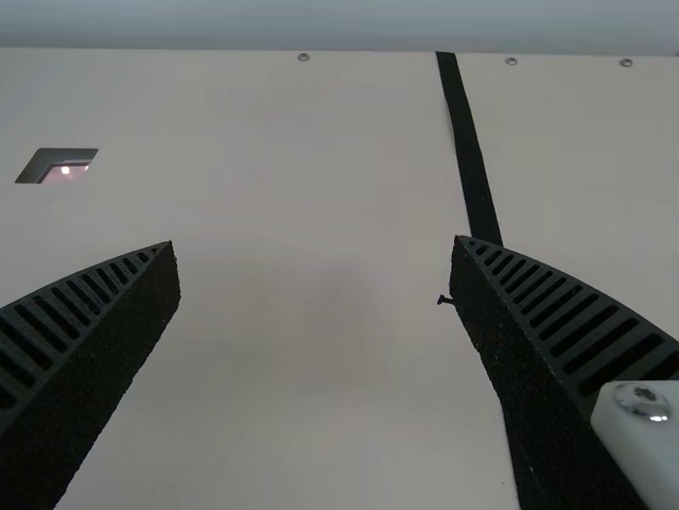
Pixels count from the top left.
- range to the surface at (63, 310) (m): 0.084
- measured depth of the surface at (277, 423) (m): 0.253
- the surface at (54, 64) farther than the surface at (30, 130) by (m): 0.079
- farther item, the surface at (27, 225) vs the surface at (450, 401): surface at (27, 225)
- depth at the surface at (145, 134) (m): 0.423
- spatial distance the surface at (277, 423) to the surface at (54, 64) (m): 0.527
